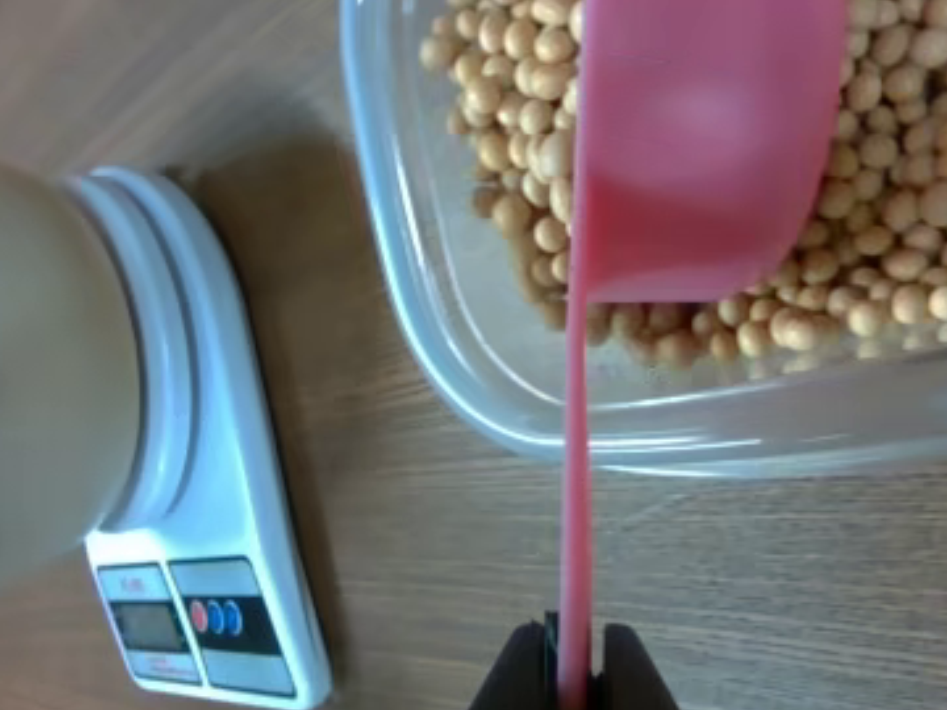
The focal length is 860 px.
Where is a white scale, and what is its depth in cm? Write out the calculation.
Location: (198, 569)
Edges: (103, 169), (229, 701)
Size in the image = √((229 - 103)² + (701 - 169)²) = 547 px
Physical size ≈ 21.3 cm
Depth = focal length · physical size / size in the image = 860 · 21.3 / 547 = 33.5 cm
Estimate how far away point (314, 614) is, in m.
0.311
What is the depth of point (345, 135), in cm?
27.6
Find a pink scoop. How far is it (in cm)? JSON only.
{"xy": [711, 43], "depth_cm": 11.3}
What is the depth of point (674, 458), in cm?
12.9
